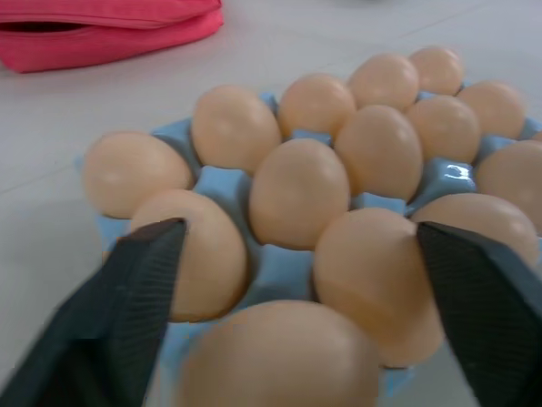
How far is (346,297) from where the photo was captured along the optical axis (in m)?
0.099

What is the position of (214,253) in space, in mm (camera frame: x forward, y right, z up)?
(110, -17, -15)

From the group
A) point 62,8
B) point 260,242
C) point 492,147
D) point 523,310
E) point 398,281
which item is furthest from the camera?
point 62,8

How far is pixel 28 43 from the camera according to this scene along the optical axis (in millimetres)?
229

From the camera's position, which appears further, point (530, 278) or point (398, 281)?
point (398, 281)

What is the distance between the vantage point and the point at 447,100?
0.529ft

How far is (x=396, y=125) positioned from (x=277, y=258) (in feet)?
0.246

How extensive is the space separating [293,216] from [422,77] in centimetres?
13.4

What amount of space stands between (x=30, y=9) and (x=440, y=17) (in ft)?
1.205

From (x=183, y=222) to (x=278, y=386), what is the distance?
0.173ft

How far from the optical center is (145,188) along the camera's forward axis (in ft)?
0.427

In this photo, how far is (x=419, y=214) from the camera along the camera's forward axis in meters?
0.130

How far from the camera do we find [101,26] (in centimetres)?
23.9

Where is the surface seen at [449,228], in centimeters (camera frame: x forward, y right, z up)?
(9.0, 4.5, -0.6)

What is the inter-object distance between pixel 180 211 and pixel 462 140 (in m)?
0.126

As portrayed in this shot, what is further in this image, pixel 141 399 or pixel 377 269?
pixel 377 269

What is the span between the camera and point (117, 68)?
0.850ft

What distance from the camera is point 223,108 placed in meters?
0.150

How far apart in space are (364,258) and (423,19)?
35.9cm

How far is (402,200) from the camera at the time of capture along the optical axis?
5.44 inches

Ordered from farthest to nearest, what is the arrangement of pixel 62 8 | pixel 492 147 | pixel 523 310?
pixel 62 8, pixel 492 147, pixel 523 310

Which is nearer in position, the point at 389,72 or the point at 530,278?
the point at 530,278

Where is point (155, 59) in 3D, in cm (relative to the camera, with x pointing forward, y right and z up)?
(27.2, -8.7, 10.8)
